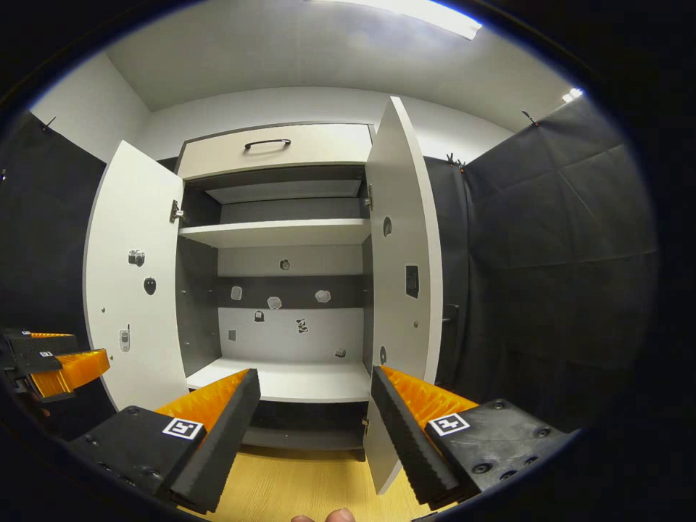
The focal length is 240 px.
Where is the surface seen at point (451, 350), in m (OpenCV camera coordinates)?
(0.578, 0.535, 1.089)

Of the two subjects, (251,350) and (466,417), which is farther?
(251,350)

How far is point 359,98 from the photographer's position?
1.365 metres

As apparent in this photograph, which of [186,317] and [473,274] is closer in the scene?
[186,317]

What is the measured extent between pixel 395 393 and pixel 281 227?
48.2 centimetres

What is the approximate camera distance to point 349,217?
2.667ft

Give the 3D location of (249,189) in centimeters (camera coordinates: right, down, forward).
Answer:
(-30.0, -25.8, 64.9)

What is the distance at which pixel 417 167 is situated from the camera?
0.809ft

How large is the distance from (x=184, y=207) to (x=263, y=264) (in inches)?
14.56

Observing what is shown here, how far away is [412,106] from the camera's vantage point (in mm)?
1436

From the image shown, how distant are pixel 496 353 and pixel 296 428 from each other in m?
0.979

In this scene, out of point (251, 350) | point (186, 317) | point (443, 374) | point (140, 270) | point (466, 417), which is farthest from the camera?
point (443, 374)

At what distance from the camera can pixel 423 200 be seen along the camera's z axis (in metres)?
0.241

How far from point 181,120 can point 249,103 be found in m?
0.566

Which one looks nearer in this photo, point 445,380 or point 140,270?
point 140,270

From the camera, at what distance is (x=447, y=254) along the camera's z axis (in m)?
1.165

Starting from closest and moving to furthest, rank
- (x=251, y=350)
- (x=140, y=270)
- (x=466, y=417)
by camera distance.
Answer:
(x=466, y=417) < (x=140, y=270) < (x=251, y=350)

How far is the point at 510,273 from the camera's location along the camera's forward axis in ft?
3.018

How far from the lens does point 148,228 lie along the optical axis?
377 millimetres

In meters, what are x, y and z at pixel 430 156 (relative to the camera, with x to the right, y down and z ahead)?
(0.544, -0.737, 1.275)

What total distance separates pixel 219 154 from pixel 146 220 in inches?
10.91

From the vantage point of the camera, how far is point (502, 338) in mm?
898

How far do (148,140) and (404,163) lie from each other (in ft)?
6.559
